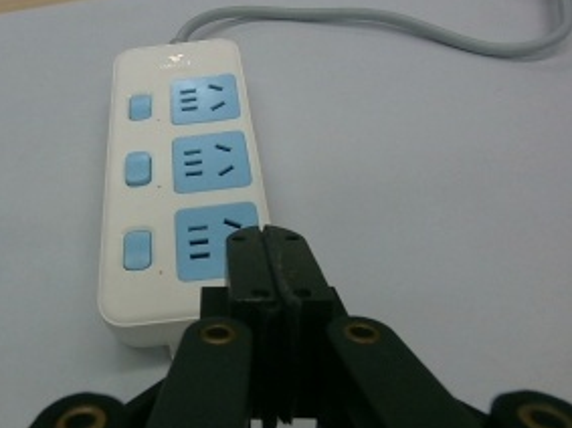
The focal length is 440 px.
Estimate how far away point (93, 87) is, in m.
0.276
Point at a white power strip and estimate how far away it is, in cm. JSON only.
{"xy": [182, 178], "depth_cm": 19.4}
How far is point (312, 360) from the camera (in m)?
0.077
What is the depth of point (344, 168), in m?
0.229
